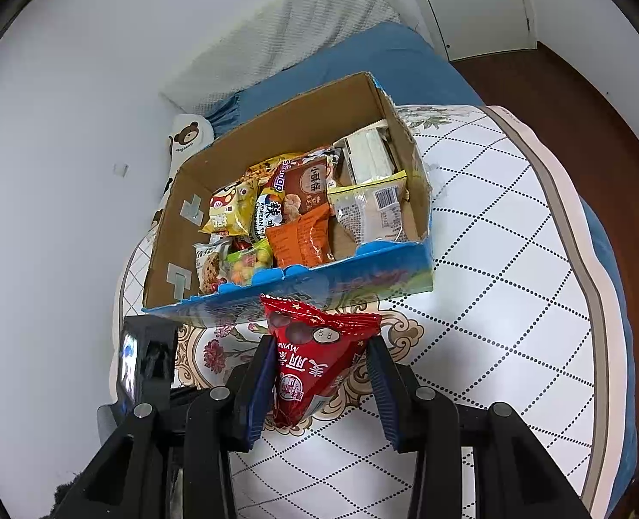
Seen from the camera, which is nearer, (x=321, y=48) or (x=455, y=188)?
(x=455, y=188)

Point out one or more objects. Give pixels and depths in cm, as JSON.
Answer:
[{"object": "cardboard box", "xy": [289, 124], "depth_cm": 33.1}, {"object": "blue bed", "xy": [367, 64], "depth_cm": 85.4}, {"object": "red snack bag", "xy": [315, 361], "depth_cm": 10.8}, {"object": "round table", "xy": [518, 249], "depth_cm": 20.7}]

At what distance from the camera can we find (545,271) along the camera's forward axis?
18.6cm

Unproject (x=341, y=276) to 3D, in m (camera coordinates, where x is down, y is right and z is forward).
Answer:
(0.013, 0.016, 0.199)

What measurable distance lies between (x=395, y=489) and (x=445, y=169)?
1.172ft

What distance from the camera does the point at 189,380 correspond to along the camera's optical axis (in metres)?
0.326

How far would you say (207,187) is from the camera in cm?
42.7

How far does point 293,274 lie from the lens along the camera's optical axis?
18.9 cm

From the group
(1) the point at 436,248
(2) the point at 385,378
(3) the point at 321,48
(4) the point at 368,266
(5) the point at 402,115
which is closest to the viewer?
(2) the point at 385,378

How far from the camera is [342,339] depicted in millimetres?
114

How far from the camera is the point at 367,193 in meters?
0.270

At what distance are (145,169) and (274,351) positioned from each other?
1.551m

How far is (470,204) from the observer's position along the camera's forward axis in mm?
246

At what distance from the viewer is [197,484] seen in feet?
0.128

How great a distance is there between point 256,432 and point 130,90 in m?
1.902

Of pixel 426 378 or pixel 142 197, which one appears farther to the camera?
pixel 142 197

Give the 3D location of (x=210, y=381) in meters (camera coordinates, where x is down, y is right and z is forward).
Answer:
(0.163, -0.148, 0.309)

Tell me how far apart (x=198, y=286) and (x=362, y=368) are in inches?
10.63
